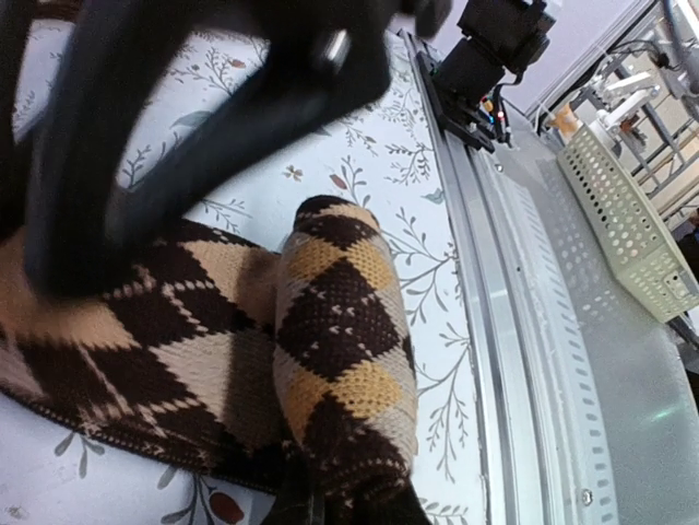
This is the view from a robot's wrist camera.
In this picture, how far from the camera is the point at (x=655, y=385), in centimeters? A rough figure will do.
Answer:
roughly 29 cm
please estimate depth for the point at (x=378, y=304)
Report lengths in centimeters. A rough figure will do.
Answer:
roughly 9 cm
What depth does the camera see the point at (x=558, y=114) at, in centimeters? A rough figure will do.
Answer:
roughly 58 cm
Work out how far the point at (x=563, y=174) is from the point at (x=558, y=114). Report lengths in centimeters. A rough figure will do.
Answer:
roughly 16 cm
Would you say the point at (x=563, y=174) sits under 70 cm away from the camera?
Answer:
yes
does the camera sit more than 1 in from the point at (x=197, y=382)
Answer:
yes
